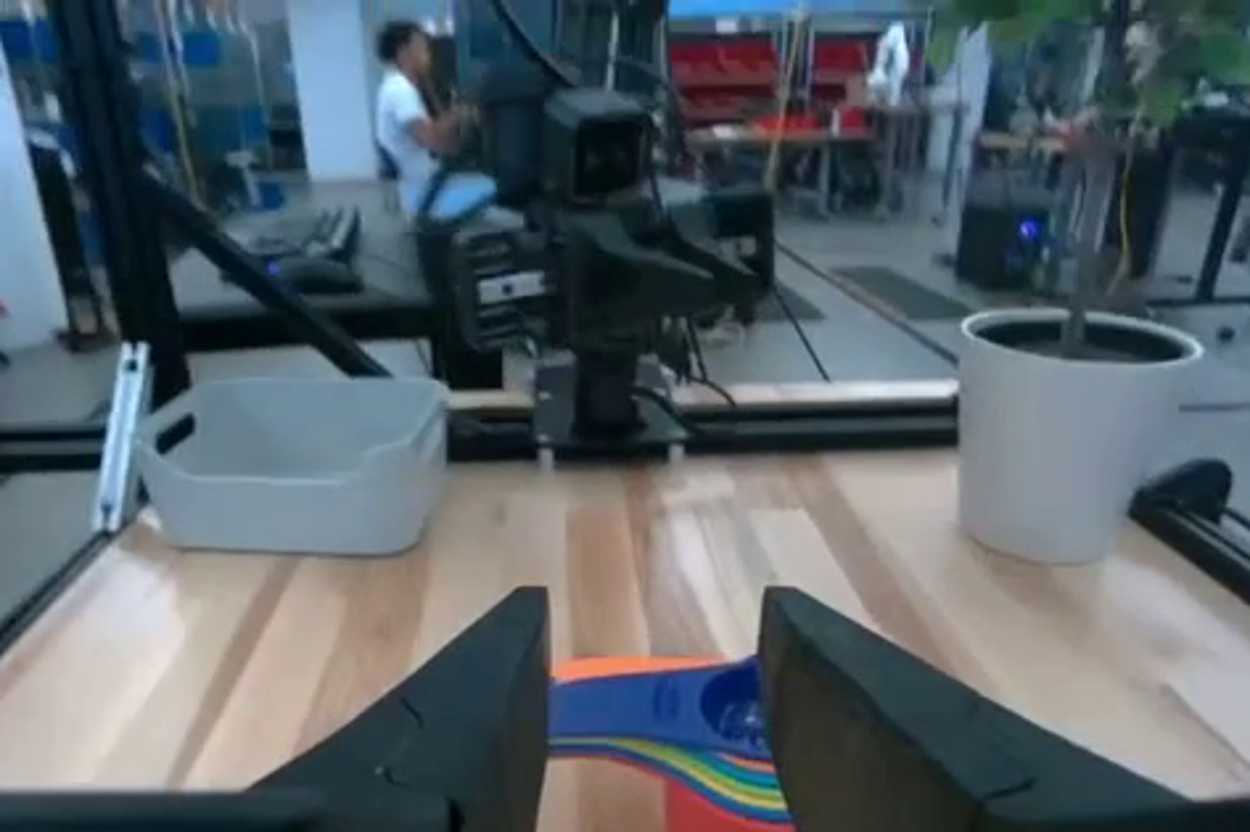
Operator: Can you estimate how wide the basket near x=292, y=487 actually is?
Robot: roughly 200 millimeters
Operator: How far away from the viewer does the basket near x=292, y=487 sit?
Robot: roughly 547 millimeters
